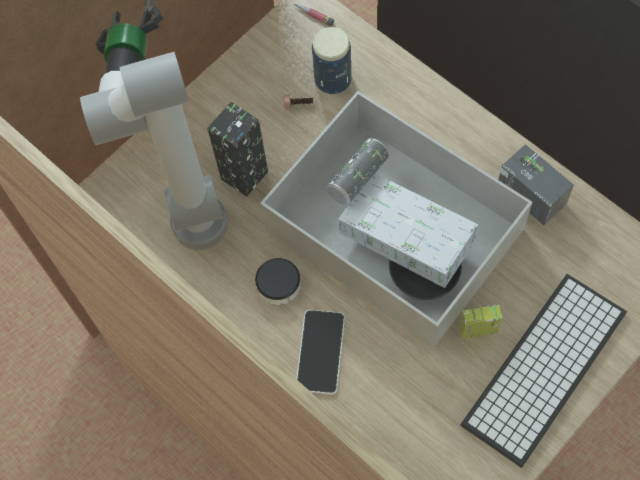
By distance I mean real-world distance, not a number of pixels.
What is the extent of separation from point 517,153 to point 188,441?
1316 millimetres

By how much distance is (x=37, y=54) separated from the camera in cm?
205.6

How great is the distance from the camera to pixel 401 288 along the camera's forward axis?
6.720ft

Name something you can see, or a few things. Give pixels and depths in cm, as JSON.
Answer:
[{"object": "can", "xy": [278, 281], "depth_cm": 206.0}]

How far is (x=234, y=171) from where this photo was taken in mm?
2096

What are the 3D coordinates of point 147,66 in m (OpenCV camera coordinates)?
(-0.273, -0.275, 1.742)

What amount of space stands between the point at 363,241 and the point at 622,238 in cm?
50.0

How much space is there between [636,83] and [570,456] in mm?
1093

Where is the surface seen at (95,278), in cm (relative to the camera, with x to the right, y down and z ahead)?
(-40.9, 7.0, 200.1)

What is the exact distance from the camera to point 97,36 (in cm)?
216.6

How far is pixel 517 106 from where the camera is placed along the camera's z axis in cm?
264.9

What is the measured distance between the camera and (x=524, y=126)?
8.840 feet

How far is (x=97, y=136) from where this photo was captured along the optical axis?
5.944 feet

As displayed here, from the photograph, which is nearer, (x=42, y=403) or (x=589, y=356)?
(x=589, y=356)

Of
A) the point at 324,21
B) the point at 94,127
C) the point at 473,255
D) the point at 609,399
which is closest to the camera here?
the point at 94,127

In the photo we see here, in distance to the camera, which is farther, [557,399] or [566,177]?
[566,177]

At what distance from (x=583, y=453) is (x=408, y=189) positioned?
110.3 cm

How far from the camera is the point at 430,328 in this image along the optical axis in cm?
195.7
